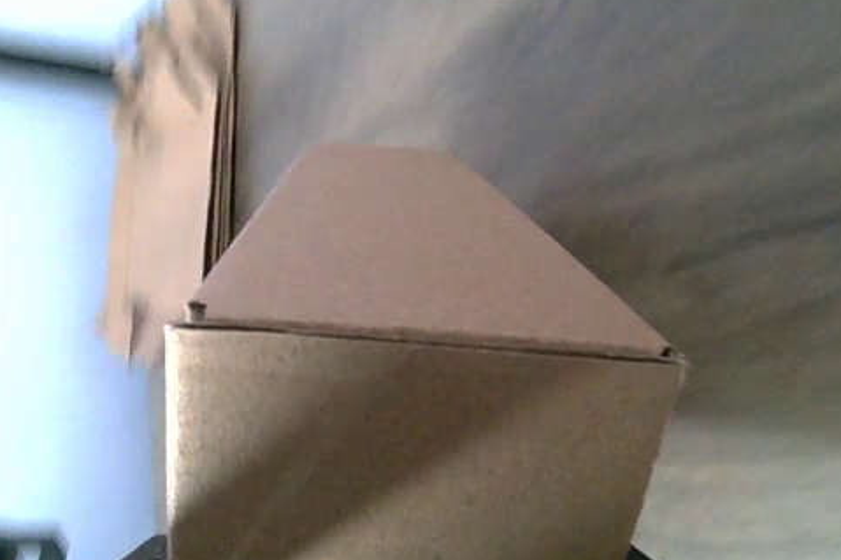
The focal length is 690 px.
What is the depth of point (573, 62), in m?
0.220
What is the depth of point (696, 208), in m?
0.182
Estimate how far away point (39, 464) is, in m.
0.771
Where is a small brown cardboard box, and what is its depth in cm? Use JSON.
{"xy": [420, 409], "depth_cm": 6.7}
